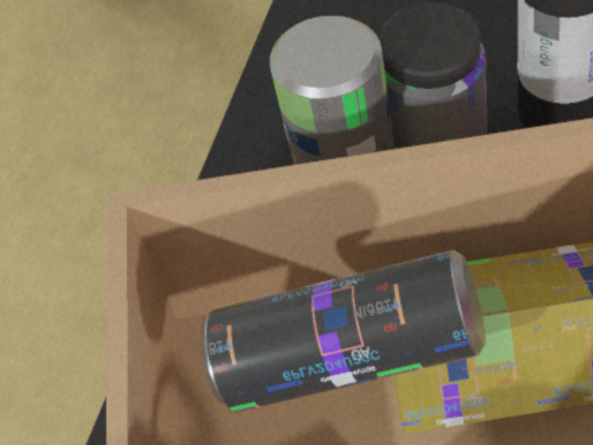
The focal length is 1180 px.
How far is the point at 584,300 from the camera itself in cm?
60.2

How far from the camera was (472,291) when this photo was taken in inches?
22.58

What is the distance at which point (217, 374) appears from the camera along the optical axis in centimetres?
57.6

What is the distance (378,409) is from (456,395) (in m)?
0.075

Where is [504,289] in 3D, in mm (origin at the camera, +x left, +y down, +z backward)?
(-112, 36, -630)

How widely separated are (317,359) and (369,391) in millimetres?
135

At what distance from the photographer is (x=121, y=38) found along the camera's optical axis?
5.909 ft

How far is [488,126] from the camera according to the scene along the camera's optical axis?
2.628ft

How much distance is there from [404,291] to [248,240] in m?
0.151

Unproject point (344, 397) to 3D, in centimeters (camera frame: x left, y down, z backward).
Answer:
(-2.8, 10.2, -69.2)

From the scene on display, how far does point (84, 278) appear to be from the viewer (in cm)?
154.7

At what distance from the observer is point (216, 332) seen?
581 mm

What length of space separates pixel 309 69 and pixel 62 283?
3.045ft

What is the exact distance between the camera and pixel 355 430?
67.8 centimetres
